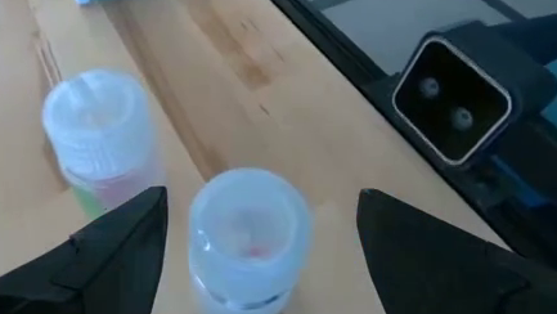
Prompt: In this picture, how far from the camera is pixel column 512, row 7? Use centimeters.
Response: The depth is 164.3 cm.

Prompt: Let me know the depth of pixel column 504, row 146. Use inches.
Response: Pixel column 504, row 146 sits about 6.8 in away.

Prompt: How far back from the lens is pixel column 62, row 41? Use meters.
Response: That's 0.218 m.

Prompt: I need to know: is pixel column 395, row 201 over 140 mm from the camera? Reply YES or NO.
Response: NO

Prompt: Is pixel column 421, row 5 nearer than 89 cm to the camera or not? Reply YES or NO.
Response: NO

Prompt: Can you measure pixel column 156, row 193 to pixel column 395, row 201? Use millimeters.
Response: 56 mm or so.

